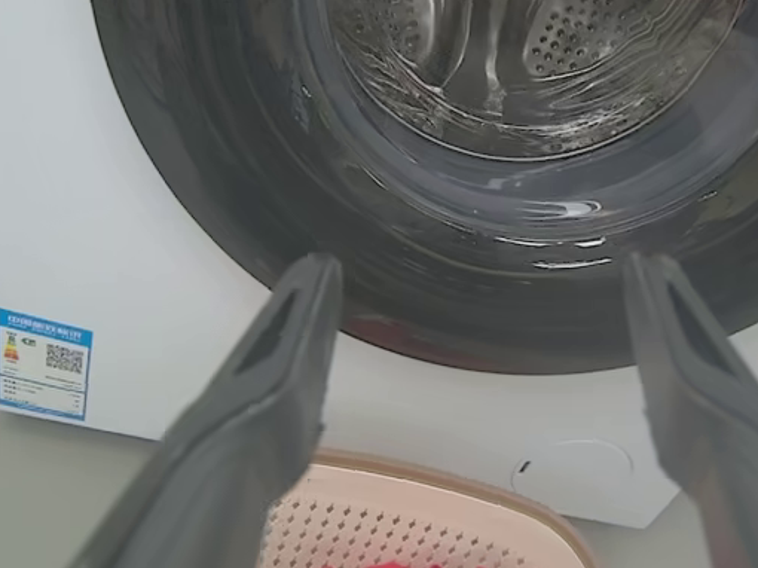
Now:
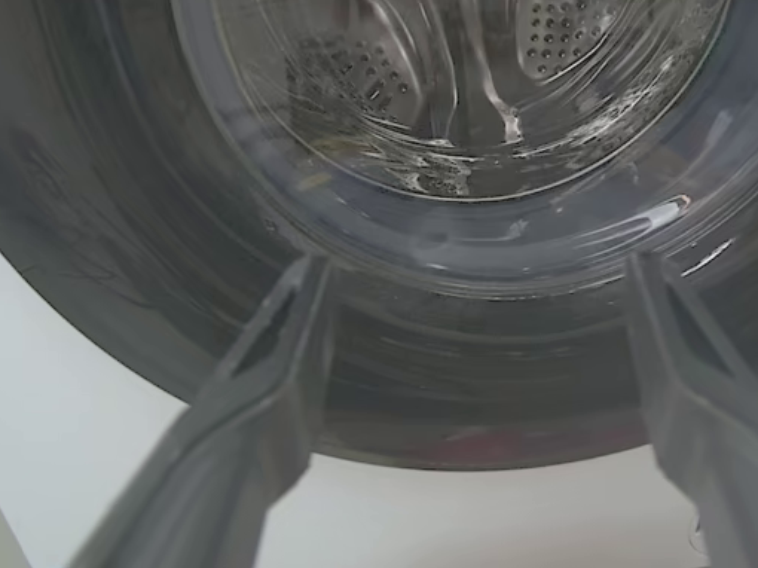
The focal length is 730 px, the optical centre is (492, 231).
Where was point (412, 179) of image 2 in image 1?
[406, 110]
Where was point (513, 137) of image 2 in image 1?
[493, 109]
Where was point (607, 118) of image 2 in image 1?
[573, 125]
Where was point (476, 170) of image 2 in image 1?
[456, 122]
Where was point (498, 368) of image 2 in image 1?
[424, 273]
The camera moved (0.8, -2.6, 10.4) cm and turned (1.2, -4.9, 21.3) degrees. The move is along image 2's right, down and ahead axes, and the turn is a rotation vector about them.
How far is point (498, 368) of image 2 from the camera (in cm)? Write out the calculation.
Same point in image 1: (424, 273)
Lens distortion: small
With the camera's turn undone = (424, 273) rotated by (-1.2, 4.9, -21.3) degrees = (508, 298)
Disparity in y = 298 - 368 = -70 px
Pixels from centre = 298 - 231 = 67 px
Depth = (focal length * move down - pixels from centre * move ahead) / disparity = (730 * (-2.6) - 67 * 10.4) / (-70) = (-1898 - 696.8) / (-70) = -2594.8 / (-70) = 37.1 cm
